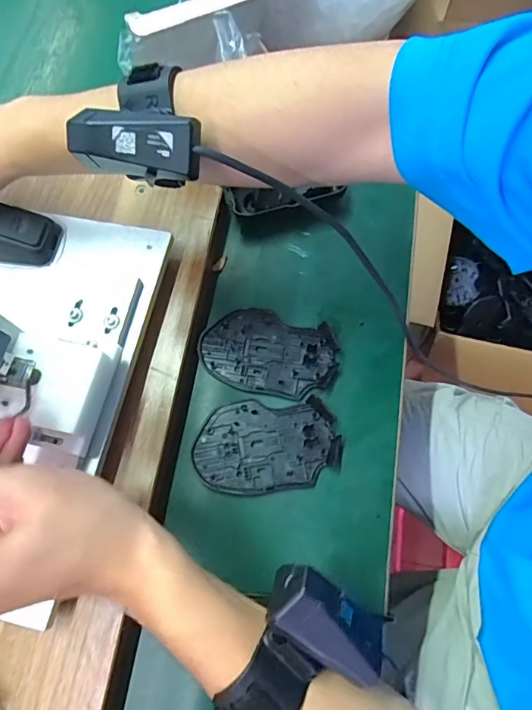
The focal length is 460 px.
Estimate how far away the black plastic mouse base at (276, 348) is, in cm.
40.2
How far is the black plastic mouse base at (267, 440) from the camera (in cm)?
37.7
